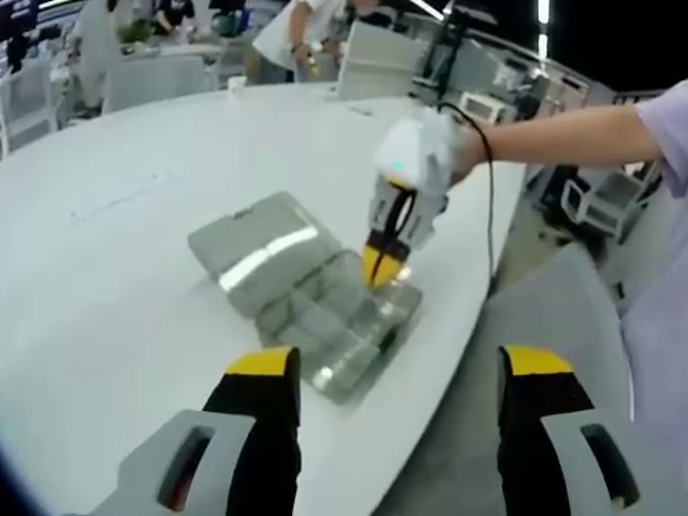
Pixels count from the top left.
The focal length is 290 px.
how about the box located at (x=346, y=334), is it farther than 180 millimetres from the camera Yes.
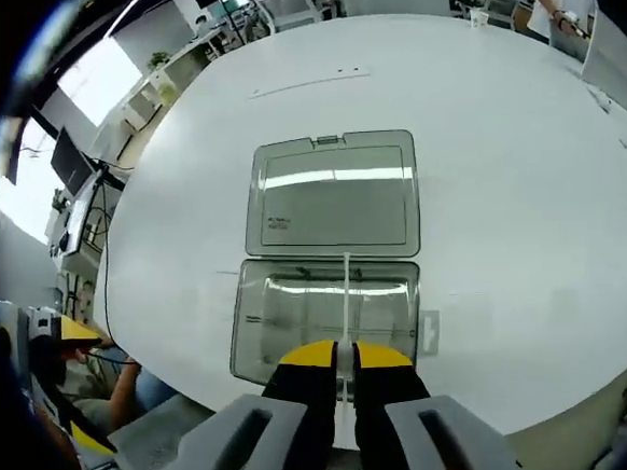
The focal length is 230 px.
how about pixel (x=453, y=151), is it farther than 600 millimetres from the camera No.
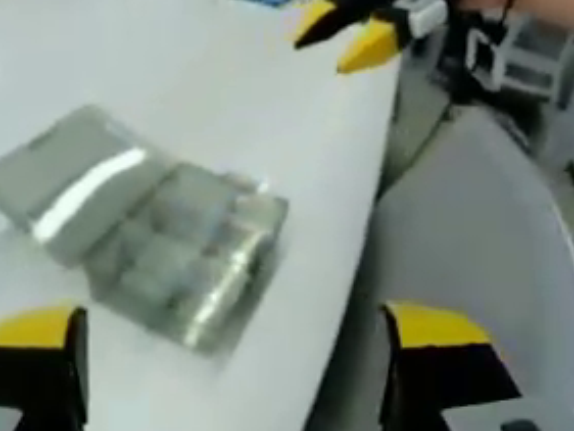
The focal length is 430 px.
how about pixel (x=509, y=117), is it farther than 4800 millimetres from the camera No.
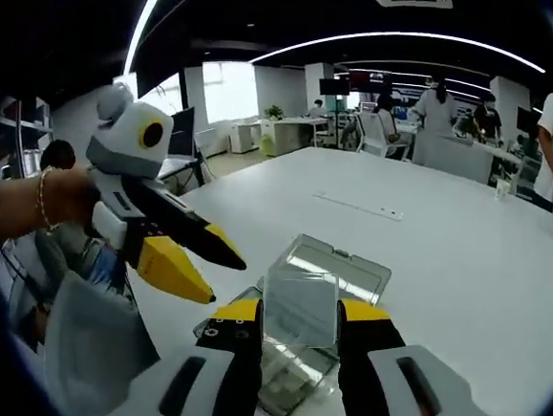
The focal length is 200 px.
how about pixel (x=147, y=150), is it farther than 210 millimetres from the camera No.
